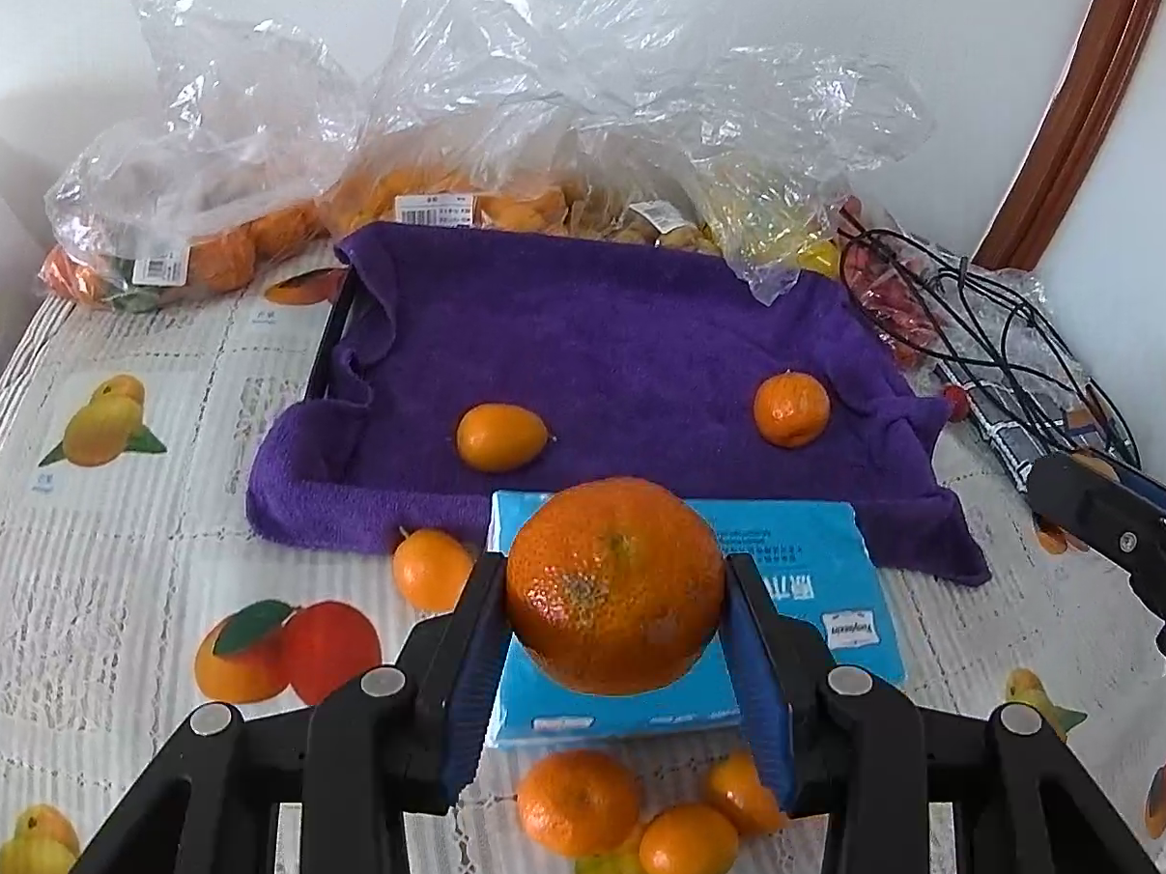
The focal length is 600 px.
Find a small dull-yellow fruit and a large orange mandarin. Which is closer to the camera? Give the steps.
Small dull-yellow fruit: pixel (497, 437), depth ≈ 26.5 cm
Large orange mandarin: pixel (615, 573), depth ≈ 9.9 cm
Depths: 9.9 < 26.5
Answer: large orange mandarin
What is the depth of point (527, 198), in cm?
36.4
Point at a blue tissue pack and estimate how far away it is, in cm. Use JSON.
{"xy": [809, 550], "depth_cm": 21.9}
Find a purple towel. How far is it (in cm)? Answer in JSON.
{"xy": [642, 354], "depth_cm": 36.3}
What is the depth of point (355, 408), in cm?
26.7
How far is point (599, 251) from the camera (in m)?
0.382
